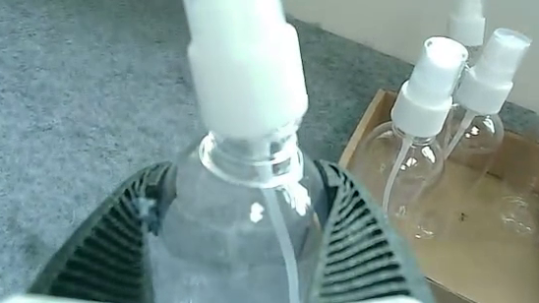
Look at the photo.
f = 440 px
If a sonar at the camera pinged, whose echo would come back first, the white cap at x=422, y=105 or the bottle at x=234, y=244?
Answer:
the bottle
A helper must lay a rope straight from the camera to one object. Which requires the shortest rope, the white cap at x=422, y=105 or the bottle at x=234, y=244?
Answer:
the bottle
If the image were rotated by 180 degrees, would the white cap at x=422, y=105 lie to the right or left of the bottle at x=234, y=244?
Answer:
left
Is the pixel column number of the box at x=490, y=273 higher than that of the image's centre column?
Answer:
yes
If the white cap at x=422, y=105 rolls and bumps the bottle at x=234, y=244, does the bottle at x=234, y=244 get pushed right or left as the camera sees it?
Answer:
left
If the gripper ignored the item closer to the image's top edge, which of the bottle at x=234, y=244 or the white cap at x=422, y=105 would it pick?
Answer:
the bottle
